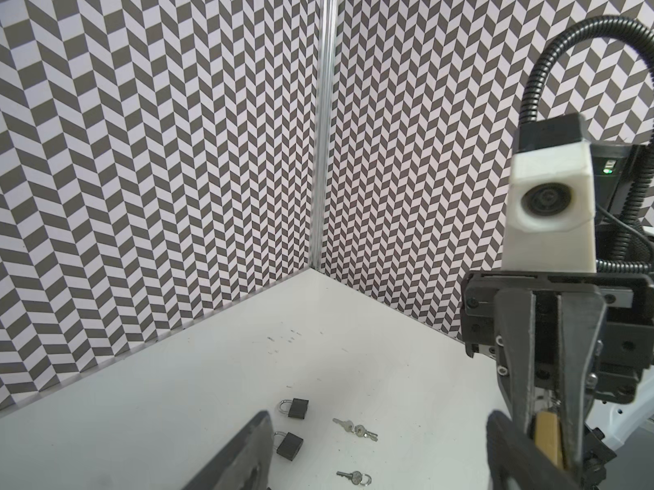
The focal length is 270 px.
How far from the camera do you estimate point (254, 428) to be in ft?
0.271

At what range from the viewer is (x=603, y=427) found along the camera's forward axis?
28.8 cm

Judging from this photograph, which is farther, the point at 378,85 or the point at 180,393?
the point at 378,85

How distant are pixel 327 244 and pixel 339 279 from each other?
120 millimetres

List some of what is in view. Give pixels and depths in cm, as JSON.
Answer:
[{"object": "white table", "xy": [166, 403], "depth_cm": 50.2}]

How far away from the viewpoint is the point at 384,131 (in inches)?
29.18

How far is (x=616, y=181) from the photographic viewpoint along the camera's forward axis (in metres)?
0.158

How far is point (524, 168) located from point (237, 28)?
0.661 meters

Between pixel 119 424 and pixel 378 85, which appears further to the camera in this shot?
pixel 378 85

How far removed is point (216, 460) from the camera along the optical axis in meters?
0.071

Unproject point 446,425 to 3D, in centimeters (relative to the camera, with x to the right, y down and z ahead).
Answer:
(22.3, 31.5, 45.8)

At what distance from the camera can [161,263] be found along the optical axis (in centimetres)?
63.2

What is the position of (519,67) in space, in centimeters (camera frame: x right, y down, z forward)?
(38.9, -33.7, 52.2)

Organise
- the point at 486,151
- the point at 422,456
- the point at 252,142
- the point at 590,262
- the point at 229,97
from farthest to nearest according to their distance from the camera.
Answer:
the point at 252,142 → the point at 229,97 → the point at 486,151 → the point at 422,456 → the point at 590,262

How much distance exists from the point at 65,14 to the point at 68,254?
31.0 cm

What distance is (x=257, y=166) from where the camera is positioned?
74.2cm

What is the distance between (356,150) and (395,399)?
61.8 cm

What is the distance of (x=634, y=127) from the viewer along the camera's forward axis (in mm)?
425
